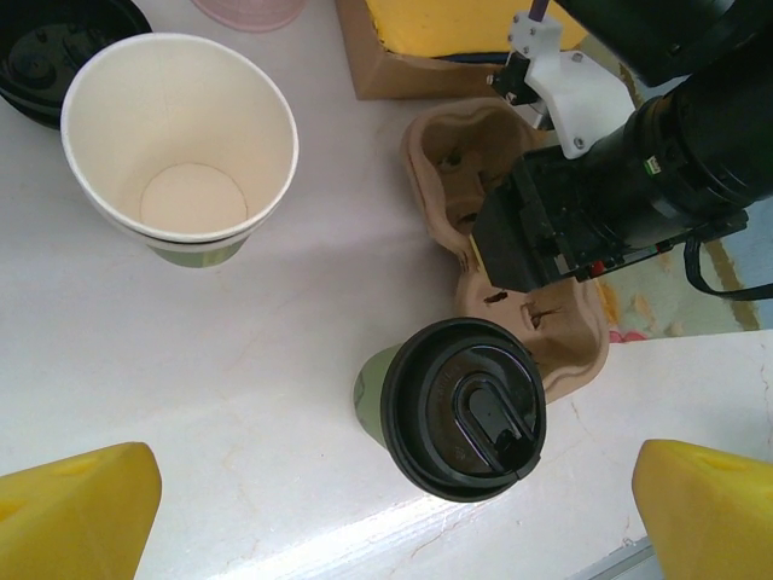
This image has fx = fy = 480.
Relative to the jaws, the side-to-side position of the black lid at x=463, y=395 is 3.3 cm to the right.
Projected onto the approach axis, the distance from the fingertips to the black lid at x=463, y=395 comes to 10.9 cm.
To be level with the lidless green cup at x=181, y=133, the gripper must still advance 19.6 cm.
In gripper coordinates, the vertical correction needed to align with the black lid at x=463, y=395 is 6.8 cm down.
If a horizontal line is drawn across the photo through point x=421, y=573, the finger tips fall above it.
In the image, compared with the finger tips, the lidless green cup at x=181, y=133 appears higher.
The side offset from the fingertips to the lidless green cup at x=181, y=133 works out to 11.4 cm to the left.
